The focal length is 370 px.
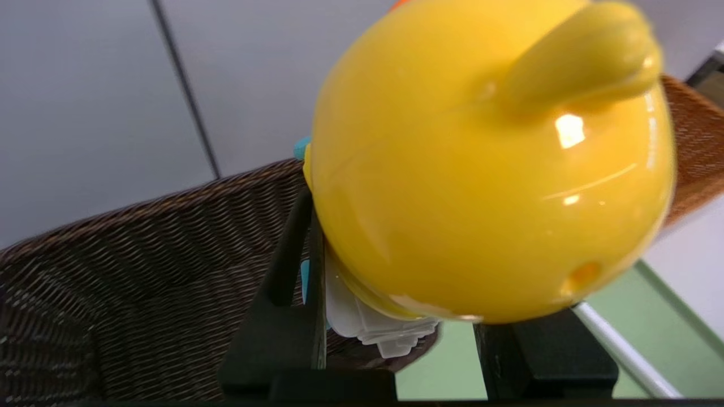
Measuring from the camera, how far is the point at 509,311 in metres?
0.073

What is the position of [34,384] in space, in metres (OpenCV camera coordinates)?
(-0.226, 0.123, 0.250)

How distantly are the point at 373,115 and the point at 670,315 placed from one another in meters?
0.482

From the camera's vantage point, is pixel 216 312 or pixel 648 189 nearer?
pixel 648 189

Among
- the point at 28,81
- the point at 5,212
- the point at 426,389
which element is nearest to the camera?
the point at 28,81

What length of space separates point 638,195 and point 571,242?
0.048 ft

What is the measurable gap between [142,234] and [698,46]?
839mm

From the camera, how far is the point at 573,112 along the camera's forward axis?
0.059 m

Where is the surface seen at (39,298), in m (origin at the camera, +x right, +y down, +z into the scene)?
(-0.249, 0.071, 0.278)

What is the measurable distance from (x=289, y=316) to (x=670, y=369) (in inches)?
17.52

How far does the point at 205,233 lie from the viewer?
0.332m

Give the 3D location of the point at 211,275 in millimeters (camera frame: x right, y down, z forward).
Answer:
(-150, 70, 363)

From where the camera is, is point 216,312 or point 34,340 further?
point 216,312

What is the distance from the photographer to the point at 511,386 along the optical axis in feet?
0.266

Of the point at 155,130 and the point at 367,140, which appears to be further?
the point at 155,130

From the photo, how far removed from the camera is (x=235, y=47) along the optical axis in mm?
234

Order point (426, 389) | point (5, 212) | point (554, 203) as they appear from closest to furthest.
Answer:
point (554, 203), point (5, 212), point (426, 389)

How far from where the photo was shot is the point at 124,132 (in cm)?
24.5

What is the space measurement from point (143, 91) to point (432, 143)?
0.233 m

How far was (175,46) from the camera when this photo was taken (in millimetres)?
216

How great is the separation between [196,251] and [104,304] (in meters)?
0.093

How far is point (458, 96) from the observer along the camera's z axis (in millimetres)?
61

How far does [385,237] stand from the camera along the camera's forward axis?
0.228 feet
